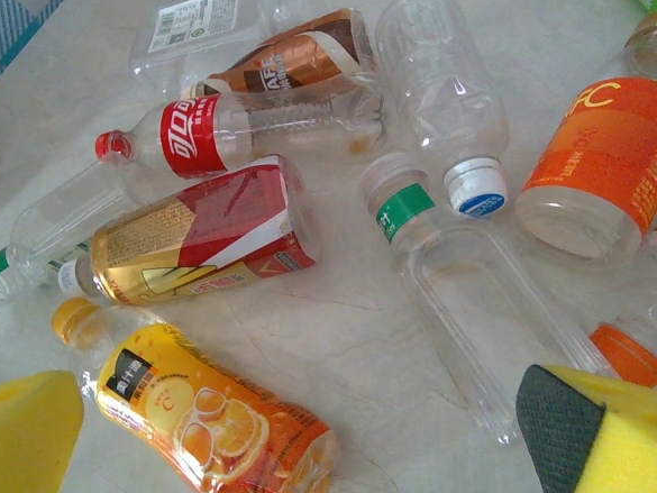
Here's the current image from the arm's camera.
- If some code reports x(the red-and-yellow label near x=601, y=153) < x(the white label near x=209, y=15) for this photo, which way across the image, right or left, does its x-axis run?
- Left
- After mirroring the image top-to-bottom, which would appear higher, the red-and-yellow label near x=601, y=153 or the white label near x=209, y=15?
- The red-and-yellow label
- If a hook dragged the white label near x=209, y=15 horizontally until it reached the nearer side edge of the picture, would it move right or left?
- Left
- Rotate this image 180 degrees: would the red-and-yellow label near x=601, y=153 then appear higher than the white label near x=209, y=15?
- Yes
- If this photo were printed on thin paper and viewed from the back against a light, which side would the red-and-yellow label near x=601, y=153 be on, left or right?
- Left
